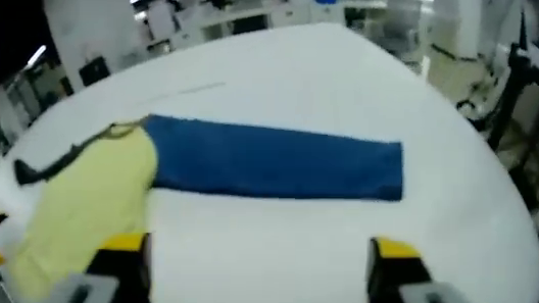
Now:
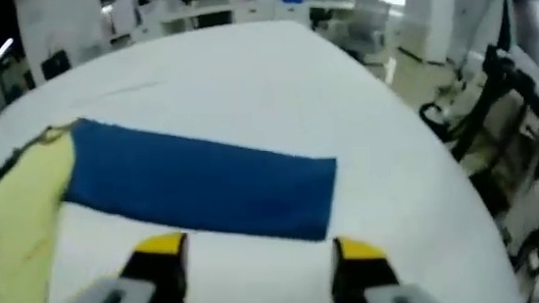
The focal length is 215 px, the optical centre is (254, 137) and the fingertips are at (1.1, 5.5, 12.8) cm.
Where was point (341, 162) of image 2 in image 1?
[405, 147]
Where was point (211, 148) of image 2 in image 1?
[296, 135]
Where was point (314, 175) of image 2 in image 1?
[386, 156]
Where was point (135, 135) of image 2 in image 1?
[217, 127]
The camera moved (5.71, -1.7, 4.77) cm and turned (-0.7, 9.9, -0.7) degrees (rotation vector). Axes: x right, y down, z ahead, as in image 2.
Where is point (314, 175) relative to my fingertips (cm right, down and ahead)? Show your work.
Same point in image 1: (386, 156)
Lens distortion: too large to triangulate
Depth by eye ≈ 19.5 cm
Right of the camera ≈ 5.7 cm
Down from the camera ≈ 3.7 cm
From the fingertips = (right, down, depth) - fingertips = (5.7, 3.7, 19.5) - (1.1, 5.5, 12.8) = (4.6, -1.8, 6.7) cm
Between the fingers? no
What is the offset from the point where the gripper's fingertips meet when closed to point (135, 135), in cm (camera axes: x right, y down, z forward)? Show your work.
Same point in image 1: (217, 127)
Lens distortion: too large to triangulate
Depth by eye ≈ 27.2 cm
Right of the camera ≈ -17.0 cm
Down from the camera ≈ -0.3 cm
From the fingertips = (right, down, depth) - fingertips = (-17.0, -0.3, 27.2) - (1.1, 5.5, 12.8) = (-18.1, -5.8, 14.4) cm
Between the fingers? no
